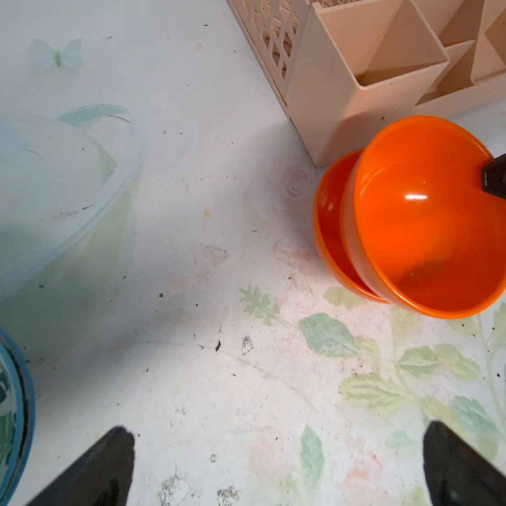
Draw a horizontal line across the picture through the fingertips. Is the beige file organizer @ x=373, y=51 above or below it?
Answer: The beige file organizer @ x=373, y=51 appears above the fingertips in the picture.
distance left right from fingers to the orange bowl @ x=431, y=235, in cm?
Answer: 10.9 cm to the right or so.
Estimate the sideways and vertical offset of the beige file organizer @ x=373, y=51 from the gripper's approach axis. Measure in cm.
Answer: You'd move 7.9 cm to the right and 10.9 cm up.
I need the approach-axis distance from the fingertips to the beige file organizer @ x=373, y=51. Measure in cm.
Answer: The beige file organizer @ x=373, y=51 is 23.1 cm ahead.
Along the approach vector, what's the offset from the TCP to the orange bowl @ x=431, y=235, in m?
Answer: The orange bowl @ x=431, y=235: 0.136 m.
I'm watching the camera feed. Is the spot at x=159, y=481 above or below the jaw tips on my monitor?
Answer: In the image, the spot at x=159, y=481 is below the jaw tips.
